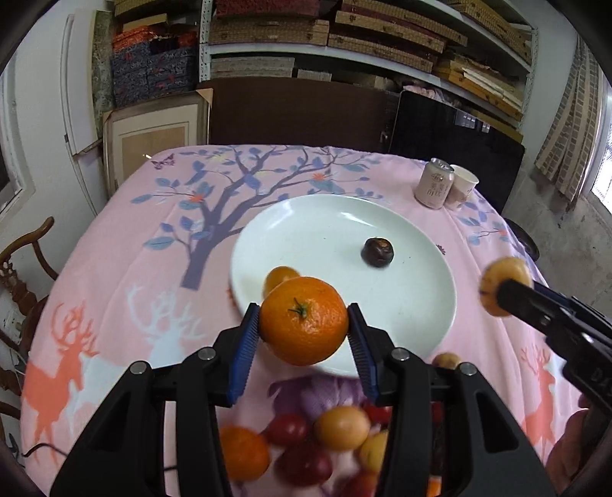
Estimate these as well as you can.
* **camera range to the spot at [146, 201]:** 33.6 cm
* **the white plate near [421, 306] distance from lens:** 24.3 cm
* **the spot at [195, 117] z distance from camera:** 86.9 cm
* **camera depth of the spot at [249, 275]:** 23.9 cm
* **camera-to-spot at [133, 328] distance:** 18.8 cm
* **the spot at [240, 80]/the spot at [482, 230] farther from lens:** the spot at [240, 80]
